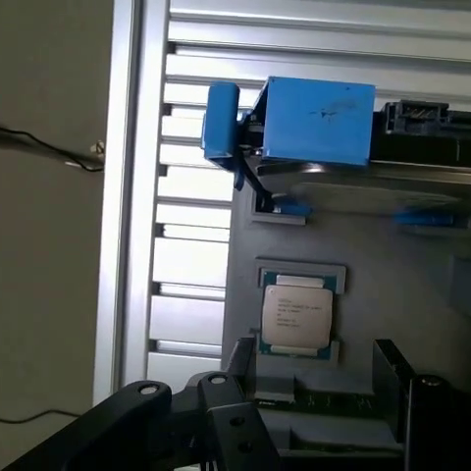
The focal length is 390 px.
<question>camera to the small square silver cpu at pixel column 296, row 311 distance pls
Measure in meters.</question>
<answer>0.229 m.</answer>
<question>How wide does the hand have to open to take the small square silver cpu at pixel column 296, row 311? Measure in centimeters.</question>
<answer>4.1 cm.</answer>
